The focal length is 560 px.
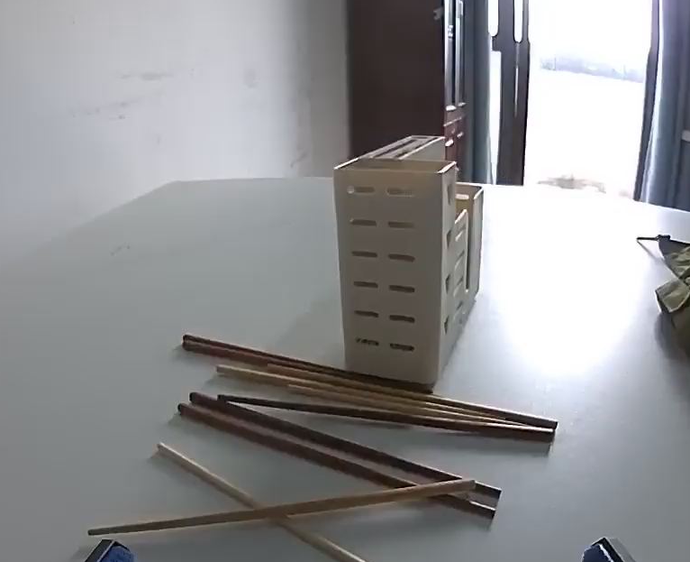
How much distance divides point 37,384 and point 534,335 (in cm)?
46.3

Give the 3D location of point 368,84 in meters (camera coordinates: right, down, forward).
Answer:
(0.103, -0.927, 2.490)

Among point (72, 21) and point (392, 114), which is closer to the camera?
point (72, 21)

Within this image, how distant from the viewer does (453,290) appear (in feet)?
1.45

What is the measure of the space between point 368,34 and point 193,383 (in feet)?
7.60

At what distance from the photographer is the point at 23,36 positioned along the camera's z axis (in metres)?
0.88

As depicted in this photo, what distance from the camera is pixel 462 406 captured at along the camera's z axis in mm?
385

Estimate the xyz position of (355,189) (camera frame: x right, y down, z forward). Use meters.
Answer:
(0.007, -0.063, 0.381)

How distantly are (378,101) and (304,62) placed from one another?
54.8 centimetres

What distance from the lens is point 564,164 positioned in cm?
339.1

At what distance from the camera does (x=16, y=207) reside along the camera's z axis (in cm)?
93.2

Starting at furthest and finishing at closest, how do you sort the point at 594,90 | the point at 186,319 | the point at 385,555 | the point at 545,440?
1. the point at 594,90
2. the point at 186,319
3. the point at 545,440
4. the point at 385,555

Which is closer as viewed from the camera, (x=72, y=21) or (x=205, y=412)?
(x=205, y=412)

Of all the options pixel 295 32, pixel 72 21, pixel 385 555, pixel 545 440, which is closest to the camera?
pixel 385 555

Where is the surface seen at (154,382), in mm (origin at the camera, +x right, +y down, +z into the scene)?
(-162, 81, 445)

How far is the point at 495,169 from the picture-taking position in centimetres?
344.5

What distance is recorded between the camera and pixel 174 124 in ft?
4.52

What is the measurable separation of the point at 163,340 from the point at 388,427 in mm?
253

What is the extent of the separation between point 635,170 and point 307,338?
3392mm

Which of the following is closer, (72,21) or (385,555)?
(385,555)

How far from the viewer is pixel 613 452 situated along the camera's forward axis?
333 mm

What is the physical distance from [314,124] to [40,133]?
137.1 centimetres

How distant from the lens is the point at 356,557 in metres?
0.27
